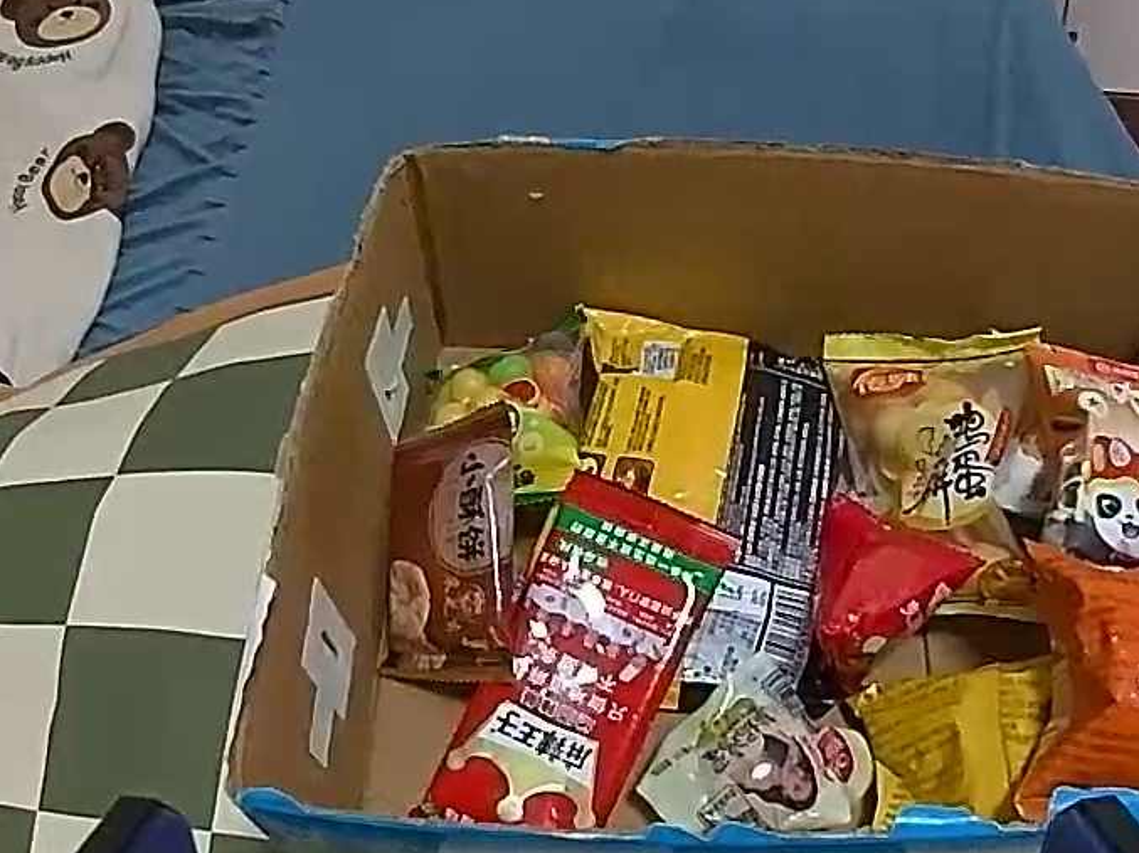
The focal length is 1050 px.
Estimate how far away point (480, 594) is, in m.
0.311
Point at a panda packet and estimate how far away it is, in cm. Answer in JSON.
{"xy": [1129, 456], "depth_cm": 32.5}
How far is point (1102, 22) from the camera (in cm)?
164.6
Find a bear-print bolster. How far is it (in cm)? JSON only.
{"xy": [2, 153], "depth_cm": 93.3}
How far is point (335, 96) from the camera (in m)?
1.116
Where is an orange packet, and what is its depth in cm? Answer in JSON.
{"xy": [1138, 692], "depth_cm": 25.9}
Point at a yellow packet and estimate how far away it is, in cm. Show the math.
Location: (667, 406)
Edges: (586, 401), (734, 430)
Apparent span = √((734 - 586)² + (430 - 401)²) = 151 px
Physical span ≈ 5.2 cm
Distance = focal length × physical span / apparent span = 1050 × 5.2 / 151 = 36.2 cm
